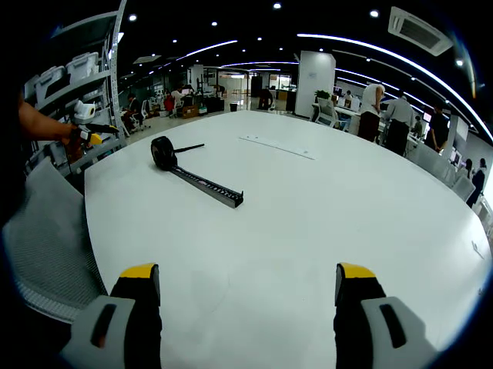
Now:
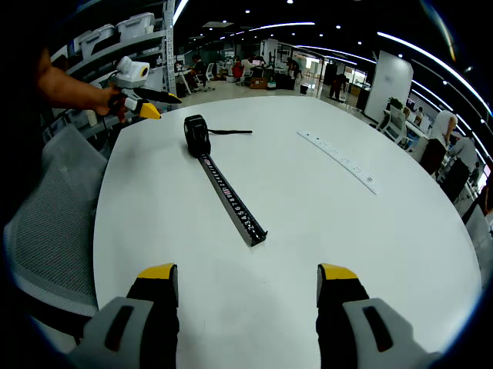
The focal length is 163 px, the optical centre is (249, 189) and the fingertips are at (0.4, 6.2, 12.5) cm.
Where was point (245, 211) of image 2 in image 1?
[221, 188]
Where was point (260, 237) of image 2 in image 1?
[239, 198]
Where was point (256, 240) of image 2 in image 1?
[238, 202]
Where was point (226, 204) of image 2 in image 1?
[205, 189]
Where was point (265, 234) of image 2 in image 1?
[242, 195]
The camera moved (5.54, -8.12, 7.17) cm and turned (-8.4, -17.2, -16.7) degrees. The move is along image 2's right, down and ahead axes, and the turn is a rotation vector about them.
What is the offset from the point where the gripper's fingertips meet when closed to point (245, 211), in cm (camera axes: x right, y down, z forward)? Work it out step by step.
Match in image 1: (221, 188)
Lens distortion: small
Corrected for the turn = (221, 188) rotated by (8.4, 17.2, 16.7) degrees = (275, 163)
Disparity in y = 163 - 211 = -48 px
Pixels from centre = 163 - 189 = -26 px
Depth = (focal length * move down - pixels from centre * move ahead) / disparity = (163 * (-8.12) - (-26) * 7.17) / (-48) = (-1323.56 - (-186.42)) / (-48) = -1137.14 / (-48) = 23.7 cm
Right of the camera = (x - centre x) * depth / focal length = (245 - 249) * 23.7 / 163 = -0.6 cm
Down from the camera = (y - centre y) * depth / focal length = (211 - 189) * 23.7 / 163 = 3.2 cm
From the fingertips = (right, down, depth) - fingertips = (-0.6, 3.2, 23.7) - (0.4, 6.2, 12.5) = (-1.0, -3.0, 11.2) cm
Would the fingertips close on that exact spot? no
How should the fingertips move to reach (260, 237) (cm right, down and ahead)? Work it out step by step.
Match in image 1: (239, 198)
Lens distortion: small
Corrected for the turn = (239, 198) rotated by (8.4, 17.2, 16.7) degrees = (289, 178)
Disparity in y = 178 - 237 = -59 px
Pixels from centre = 178 - 189 = -11 px
Depth = (focal length * move down - pixels from centre * move ahead) / disparity = (163 * (-8.12) - (-11) * 7.17) / (-59) = (-1323.56 - (-78.87)) / (-59) = -1244.69 / (-59) = 21.1 cm
Right of the camera ~ 1.6 cm
Down from the camera ~ 6.4 cm
From the fingertips = (right, down, depth) - fingertips = (1.6, 6.4, 21.1) - (0.4, 6.2, 12.5) = (1.2, 0.2, 8.6) cm
Would the fingertips close on that exact spot? no
